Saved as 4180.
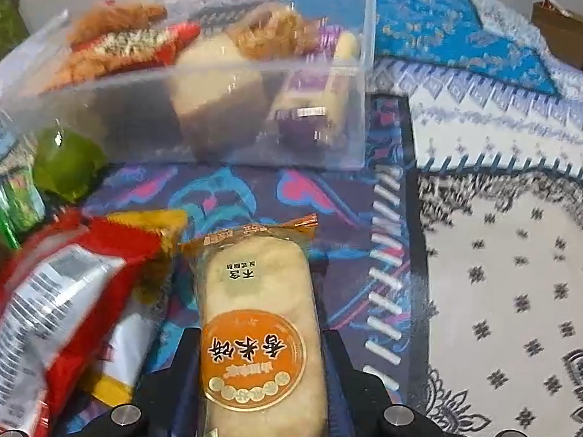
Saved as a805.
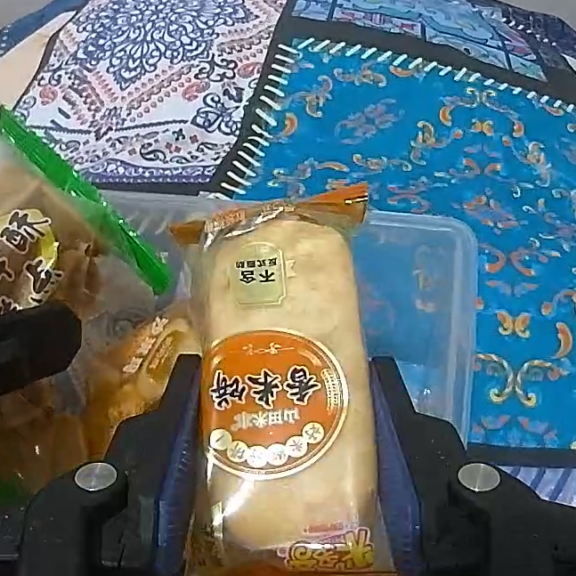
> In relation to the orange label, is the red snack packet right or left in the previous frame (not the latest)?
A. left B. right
A. left
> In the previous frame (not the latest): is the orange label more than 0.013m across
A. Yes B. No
A. Yes
